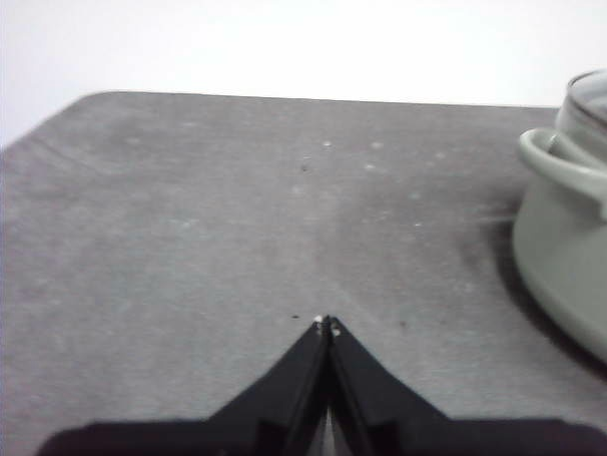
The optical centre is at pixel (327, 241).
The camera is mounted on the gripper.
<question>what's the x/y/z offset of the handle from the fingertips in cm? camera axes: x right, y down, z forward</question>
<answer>13.9, -5.7, 9.6</answer>
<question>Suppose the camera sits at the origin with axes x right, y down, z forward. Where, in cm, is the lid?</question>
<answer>18.8, -9.9, 30.8</answer>
